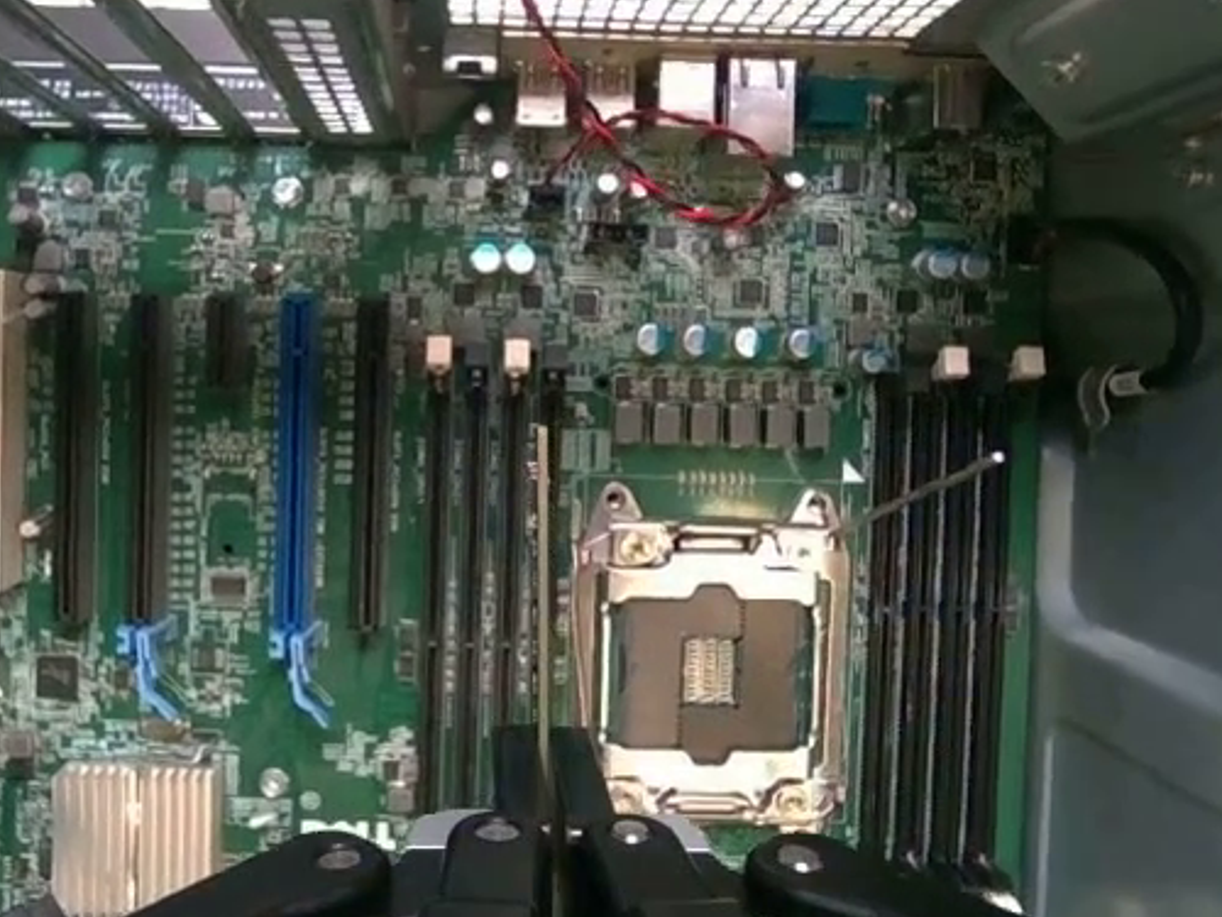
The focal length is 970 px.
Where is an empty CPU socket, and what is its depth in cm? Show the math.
Position in the image: (712, 641)
Edges: (706, 818), (716, 525)
Size in the image = √((716 − 706)² + (818 − 525)²) = 293 px
Physical size ≈ 8.2 cm
Distance from the camera = focal length × physical size ÷ size in the image = 970 × 8.2 ÷ 293 = 27.1 cm
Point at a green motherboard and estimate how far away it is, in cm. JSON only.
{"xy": [768, 287], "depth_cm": 26.9}
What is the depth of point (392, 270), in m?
0.269
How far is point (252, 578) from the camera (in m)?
0.269
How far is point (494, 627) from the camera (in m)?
0.268
